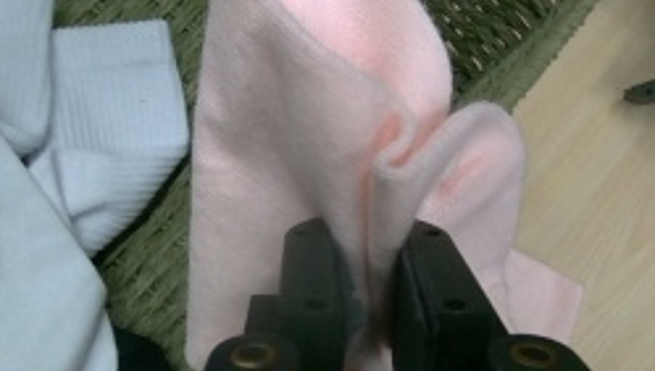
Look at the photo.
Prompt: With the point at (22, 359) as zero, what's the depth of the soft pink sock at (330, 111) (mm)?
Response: approximately -111mm

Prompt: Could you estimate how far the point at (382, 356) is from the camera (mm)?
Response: approximately 102mm

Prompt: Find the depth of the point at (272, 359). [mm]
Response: approximately 67mm

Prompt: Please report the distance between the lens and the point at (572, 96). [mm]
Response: approximately 327mm

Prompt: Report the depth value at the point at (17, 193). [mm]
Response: approximately 209mm

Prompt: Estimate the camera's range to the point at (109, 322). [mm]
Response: approximately 220mm

